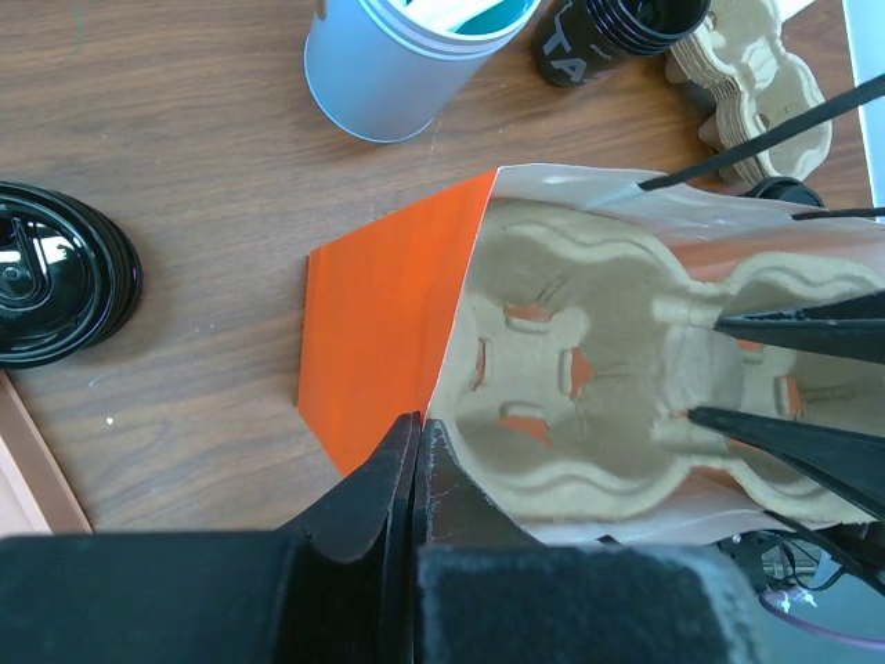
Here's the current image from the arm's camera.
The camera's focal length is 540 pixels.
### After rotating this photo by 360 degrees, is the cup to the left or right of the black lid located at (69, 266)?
Right

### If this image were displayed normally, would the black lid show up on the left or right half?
Left

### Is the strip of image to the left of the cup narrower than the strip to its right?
No

